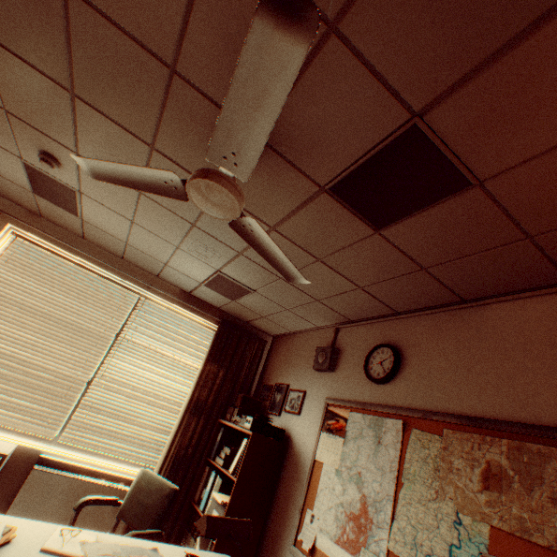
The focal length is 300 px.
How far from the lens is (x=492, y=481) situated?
1.82m

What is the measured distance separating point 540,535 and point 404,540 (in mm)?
838

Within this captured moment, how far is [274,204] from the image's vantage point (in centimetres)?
230

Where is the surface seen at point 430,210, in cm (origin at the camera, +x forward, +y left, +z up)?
(188, -94, 42)

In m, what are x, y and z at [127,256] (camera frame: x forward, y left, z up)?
(4.23, 2.13, 0.31)

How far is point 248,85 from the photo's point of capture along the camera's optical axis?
1.13 metres

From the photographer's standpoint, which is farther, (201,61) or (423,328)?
(423,328)

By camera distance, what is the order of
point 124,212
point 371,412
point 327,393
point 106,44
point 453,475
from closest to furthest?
point 106,44
point 453,475
point 371,412
point 124,212
point 327,393

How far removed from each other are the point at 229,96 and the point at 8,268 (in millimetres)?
4250

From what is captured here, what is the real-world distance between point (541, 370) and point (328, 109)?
2079 millimetres

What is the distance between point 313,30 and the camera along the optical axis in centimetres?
93

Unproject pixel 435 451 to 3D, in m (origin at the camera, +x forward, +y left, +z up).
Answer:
(2.17, -1.15, -1.27)

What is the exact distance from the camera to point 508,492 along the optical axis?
1.73 meters

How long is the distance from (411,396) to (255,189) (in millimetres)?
2162

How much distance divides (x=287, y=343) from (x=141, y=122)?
3643 mm

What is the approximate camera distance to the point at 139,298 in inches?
180

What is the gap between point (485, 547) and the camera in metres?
1.70

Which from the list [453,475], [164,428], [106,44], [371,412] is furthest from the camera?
[164,428]

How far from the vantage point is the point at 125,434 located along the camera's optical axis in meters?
4.00

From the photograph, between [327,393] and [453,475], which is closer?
[453,475]

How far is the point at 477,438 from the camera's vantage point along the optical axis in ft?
6.54

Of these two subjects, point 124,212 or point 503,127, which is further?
point 124,212

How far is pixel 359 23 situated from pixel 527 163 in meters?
1.02
